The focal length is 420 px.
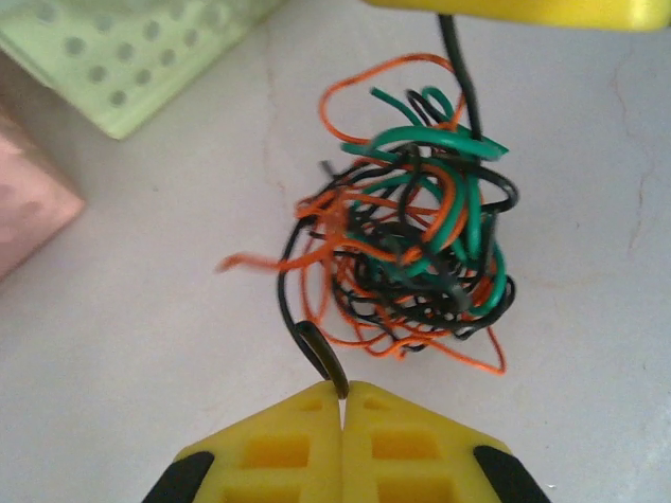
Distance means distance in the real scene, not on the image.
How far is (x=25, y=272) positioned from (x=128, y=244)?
4.8 centimetres

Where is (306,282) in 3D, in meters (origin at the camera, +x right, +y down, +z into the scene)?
(-0.012, 0.013, 0.175)

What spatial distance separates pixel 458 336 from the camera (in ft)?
0.508

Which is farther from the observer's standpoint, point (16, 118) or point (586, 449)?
point (16, 118)

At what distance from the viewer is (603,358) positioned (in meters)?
0.155

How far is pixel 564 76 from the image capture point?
0.197 metres

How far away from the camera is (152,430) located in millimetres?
161

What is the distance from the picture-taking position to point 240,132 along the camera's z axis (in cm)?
20.2

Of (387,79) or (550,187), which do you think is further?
(387,79)

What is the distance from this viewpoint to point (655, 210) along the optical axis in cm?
17.2

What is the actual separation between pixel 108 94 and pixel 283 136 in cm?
7.7

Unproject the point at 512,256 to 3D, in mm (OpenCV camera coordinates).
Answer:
(73, 2, 171)

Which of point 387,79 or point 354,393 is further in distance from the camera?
point 387,79

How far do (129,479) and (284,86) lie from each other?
0.604 ft

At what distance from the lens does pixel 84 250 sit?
189 millimetres

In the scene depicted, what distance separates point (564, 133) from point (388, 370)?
132 millimetres

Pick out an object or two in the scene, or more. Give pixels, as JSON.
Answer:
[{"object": "cables", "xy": [413, 243]}]

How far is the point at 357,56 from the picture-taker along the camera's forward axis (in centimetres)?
21.1
